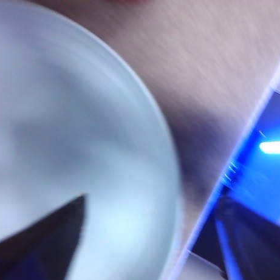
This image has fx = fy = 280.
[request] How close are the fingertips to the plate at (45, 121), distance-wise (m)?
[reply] 0.090 meters
